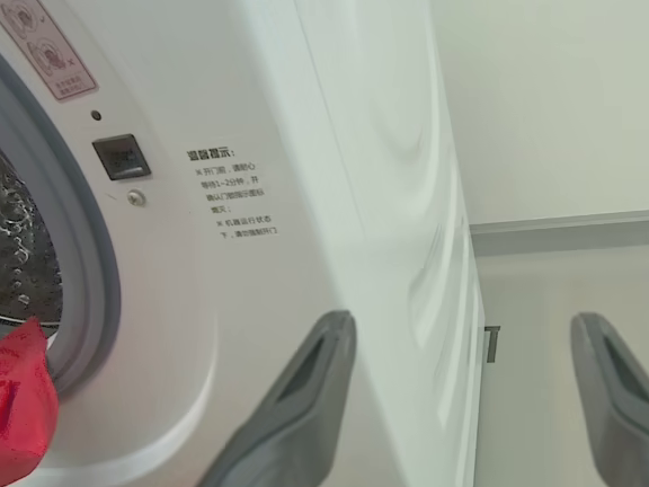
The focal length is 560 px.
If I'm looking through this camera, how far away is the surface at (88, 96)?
The camera is 0.294 m from the surface at (88, 96).
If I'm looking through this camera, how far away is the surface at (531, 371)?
The camera is 0.737 m from the surface at (531, 371).
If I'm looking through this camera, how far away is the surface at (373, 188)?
The camera is 0.362 m from the surface at (373, 188).
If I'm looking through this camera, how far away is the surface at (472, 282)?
The camera is 0.759 m from the surface at (472, 282).
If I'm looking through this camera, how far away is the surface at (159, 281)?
The camera is 0.343 m from the surface at (159, 281).
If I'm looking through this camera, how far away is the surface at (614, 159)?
The camera is 0.830 m from the surface at (614, 159).
